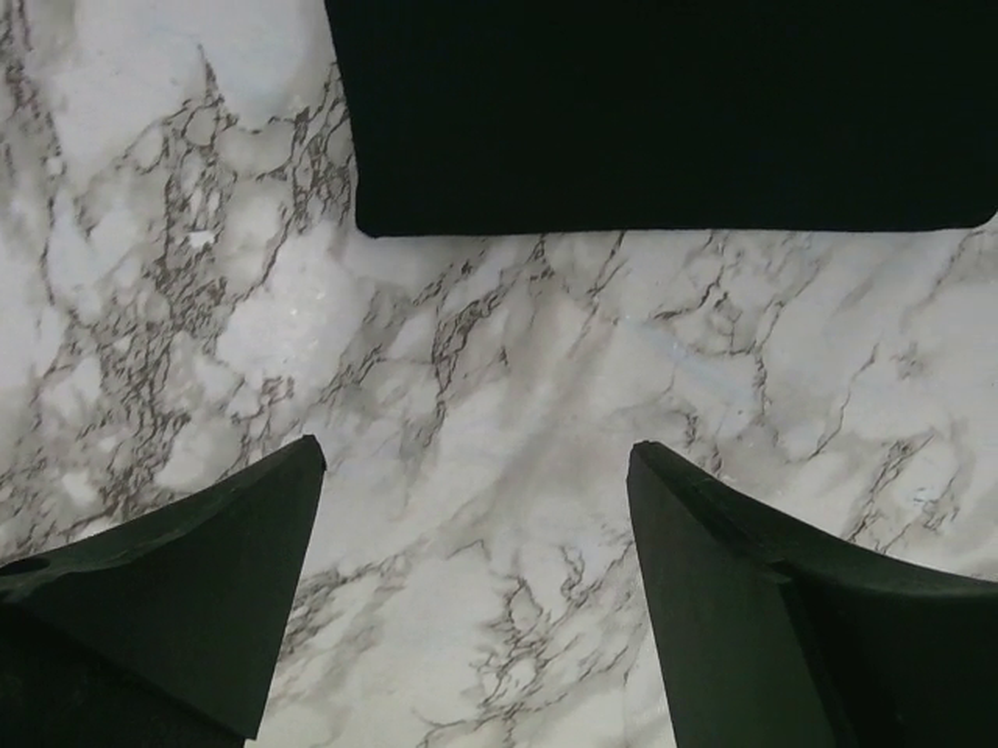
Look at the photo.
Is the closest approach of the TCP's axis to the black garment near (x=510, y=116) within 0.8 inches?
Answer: no
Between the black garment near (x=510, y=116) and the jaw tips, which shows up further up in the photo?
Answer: the black garment near (x=510, y=116)
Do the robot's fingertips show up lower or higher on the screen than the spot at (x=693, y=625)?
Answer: higher
